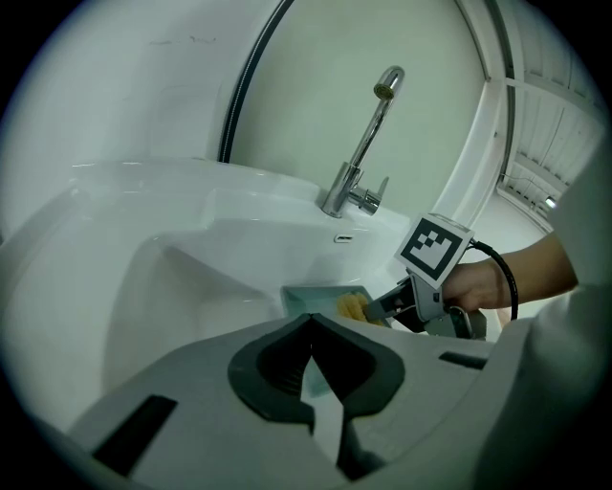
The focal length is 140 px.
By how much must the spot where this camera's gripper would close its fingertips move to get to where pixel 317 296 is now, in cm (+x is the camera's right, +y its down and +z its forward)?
(1.3, 5.0, 16.9)

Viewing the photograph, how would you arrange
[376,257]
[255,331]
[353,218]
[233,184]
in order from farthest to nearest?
[376,257] > [353,218] > [233,184] > [255,331]

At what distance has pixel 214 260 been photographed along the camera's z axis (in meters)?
0.174

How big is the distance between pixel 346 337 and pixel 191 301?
8.16 inches

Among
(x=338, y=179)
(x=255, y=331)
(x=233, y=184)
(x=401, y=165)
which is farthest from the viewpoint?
(x=401, y=165)

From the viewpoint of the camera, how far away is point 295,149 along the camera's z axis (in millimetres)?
365

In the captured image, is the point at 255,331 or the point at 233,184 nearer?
the point at 255,331

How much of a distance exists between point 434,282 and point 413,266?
29 millimetres

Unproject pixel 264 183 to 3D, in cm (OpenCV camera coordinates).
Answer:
(-7.7, -11.1, 24.4)

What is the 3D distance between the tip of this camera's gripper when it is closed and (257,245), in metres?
0.129

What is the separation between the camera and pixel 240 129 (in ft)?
0.923

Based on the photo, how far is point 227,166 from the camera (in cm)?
20.6

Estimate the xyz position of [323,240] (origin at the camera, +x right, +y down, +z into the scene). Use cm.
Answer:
(3.0, -0.7, 25.9)

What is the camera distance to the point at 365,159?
0.244 m

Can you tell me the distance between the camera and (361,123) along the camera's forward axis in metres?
0.382

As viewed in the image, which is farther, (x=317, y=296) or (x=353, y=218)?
(x=353, y=218)

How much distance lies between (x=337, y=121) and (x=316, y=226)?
0.368 metres

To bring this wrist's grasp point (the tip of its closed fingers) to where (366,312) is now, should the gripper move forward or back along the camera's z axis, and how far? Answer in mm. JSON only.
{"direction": "forward", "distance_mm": 108}

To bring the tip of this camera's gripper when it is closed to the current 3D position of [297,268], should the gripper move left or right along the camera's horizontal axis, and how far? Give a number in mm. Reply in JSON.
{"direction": "left", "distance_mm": 25}

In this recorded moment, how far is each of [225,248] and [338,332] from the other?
0.168m

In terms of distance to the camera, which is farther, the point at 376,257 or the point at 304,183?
the point at 376,257

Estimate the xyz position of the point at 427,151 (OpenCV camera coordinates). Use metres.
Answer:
(0.679, -0.523, 0.587)

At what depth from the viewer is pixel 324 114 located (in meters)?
0.329

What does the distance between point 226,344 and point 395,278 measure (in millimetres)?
502

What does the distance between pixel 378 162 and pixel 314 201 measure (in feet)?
1.346

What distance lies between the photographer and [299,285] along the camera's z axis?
280 mm

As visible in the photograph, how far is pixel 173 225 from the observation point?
13.3 centimetres
